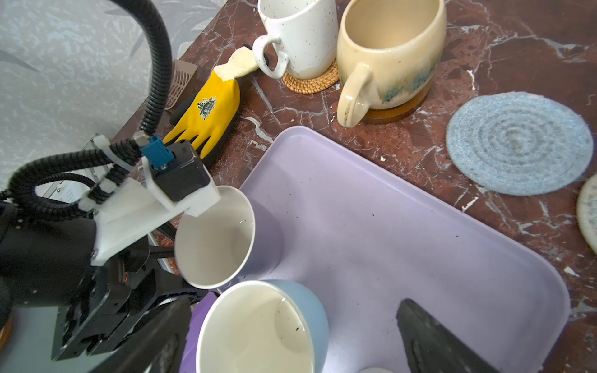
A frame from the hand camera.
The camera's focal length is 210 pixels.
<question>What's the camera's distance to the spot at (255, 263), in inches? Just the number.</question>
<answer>7.5</answer>
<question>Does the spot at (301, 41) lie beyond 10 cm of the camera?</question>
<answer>Yes</answer>
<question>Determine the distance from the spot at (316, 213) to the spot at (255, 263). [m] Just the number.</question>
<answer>0.096</answer>
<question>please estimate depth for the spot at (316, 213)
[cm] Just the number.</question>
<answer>25.5</answer>
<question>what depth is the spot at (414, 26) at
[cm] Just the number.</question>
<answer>21.5</answer>
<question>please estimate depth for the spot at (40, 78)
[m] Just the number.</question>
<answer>0.391</answer>
